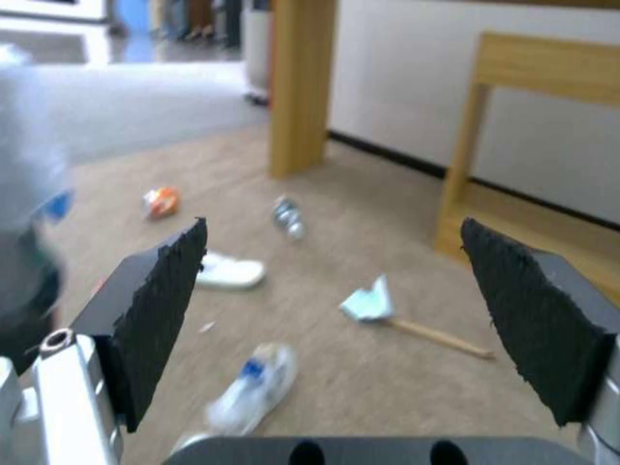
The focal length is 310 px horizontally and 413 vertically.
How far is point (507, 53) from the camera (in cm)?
77.8
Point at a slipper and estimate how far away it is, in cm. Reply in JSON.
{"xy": [225, 272], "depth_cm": 76.8}
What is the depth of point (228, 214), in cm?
104.0
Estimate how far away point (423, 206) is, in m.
1.26
